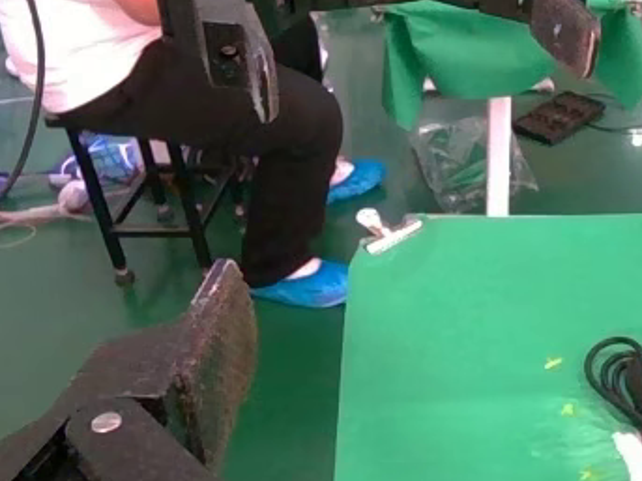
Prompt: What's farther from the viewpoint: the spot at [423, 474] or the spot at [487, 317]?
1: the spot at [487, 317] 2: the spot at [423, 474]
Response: 1

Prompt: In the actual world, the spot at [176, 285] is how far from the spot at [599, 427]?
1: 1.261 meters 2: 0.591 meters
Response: 1

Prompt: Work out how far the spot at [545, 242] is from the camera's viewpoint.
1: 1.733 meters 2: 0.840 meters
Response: 2

